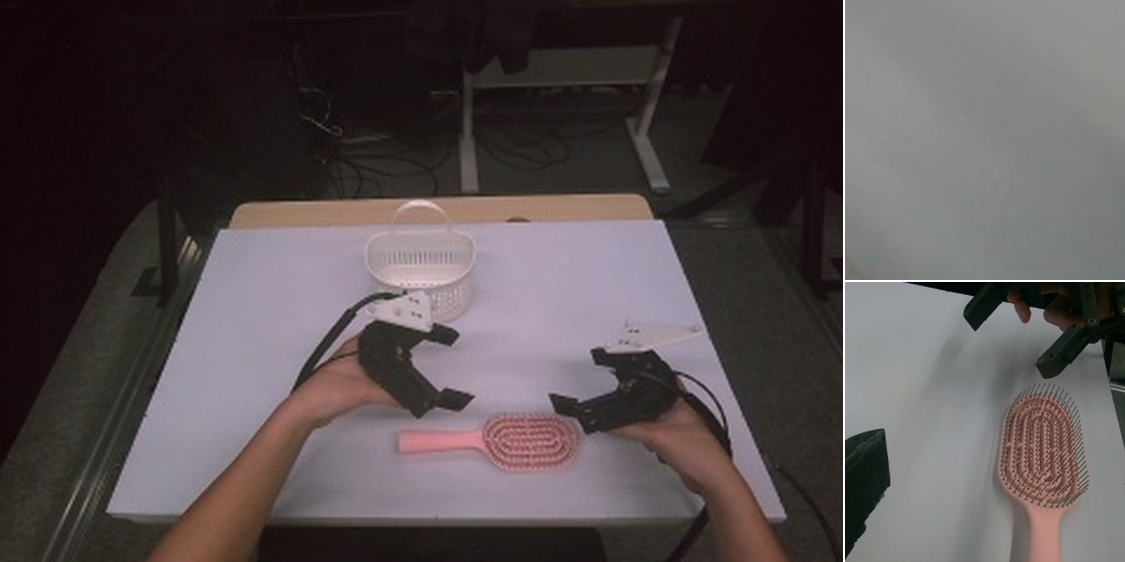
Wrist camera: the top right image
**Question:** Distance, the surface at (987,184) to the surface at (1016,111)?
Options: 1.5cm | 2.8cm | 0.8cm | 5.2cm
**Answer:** 2.8cm

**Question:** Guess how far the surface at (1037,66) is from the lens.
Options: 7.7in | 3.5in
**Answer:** 7.7in

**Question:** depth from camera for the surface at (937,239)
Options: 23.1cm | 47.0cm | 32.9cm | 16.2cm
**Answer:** 16.2cm

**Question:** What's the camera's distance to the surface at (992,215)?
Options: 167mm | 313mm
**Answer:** 167mm

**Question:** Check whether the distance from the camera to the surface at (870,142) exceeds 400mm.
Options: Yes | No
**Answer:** No

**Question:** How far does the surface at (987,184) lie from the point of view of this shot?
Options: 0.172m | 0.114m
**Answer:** 0.172m

